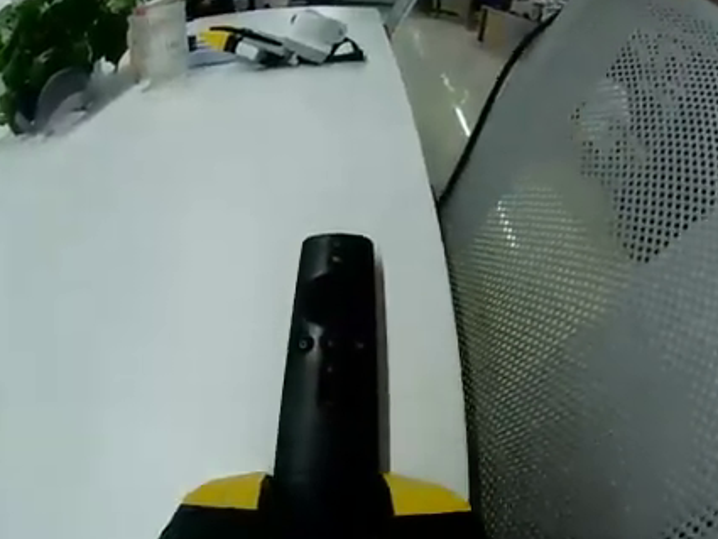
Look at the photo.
Is the long white table at 107,303 at less than 40 centimetres from the camera? Write 1 for yes and 0 for no.
Answer:
1
Is the black remote control at 326,387 at less than 6.8 centimetres from the camera? Write 1 for yes and 0 for no.
Answer:
0
Is pixel 465,105 at less than 100 centimetres from the camera? Write 1 for yes and 0 for no.
Answer:
0
Is pixel 382,342 at less than 8 centimetres from the camera? Write 1 for yes and 0 for no.
Answer:
0
Is pixel 239,463 at less than 6 centimetres from the camera? Write 1 for yes and 0 for no.
Answer:
0
Is pixel 166,58 at less than 90 centimetres from the camera? Write 1 for yes and 0 for no.
Answer:
1
Report the depth value at pixel 575,276.
Answer:
~13.0 centimetres
How far does the camera sit from pixel 580,110?
Answer:
~13.2 centimetres
